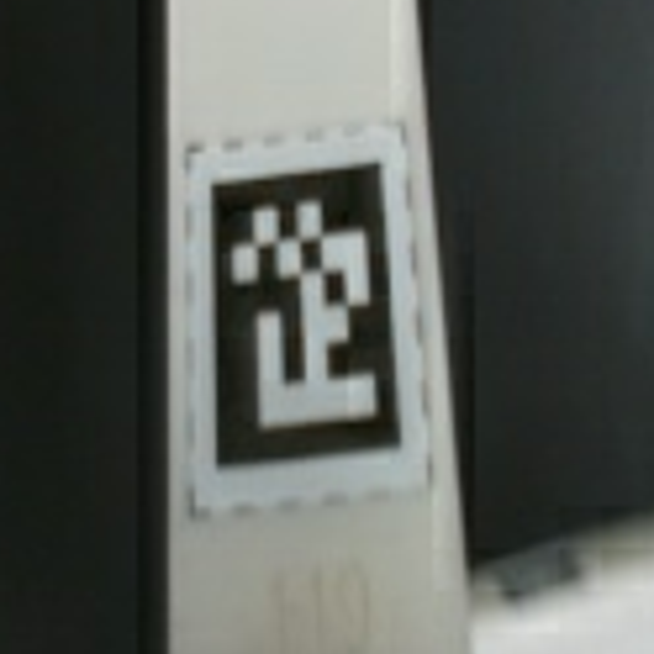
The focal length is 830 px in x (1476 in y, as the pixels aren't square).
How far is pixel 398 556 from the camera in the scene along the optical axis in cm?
8.8

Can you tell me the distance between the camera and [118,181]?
0.247 meters

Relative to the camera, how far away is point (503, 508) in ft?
0.824

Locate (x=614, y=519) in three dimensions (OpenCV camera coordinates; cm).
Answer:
(8.5, 3.2, 25.3)

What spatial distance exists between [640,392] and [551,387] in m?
0.026

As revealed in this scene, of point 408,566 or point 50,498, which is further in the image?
point 50,498

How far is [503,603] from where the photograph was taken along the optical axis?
0.780ft

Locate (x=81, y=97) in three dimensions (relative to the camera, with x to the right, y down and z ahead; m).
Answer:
(-0.074, -0.039, 0.246)

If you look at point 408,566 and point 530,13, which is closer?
point 408,566

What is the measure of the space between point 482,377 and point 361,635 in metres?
0.170

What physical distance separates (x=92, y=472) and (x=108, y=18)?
0.252ft

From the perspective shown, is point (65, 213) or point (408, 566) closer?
point (408, 566)

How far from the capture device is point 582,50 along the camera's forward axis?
0.254 meters

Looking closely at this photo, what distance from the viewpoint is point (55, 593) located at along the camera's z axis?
0.246 meters

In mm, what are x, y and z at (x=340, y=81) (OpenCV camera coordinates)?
(2, -16, 98)

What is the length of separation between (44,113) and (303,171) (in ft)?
0.569

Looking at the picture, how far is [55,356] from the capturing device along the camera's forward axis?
24.6 centimetres

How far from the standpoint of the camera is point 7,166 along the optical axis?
245mm

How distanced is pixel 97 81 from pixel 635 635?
0.603ft

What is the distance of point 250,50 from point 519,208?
16.7 cm

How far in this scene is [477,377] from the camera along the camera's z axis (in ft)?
0.822
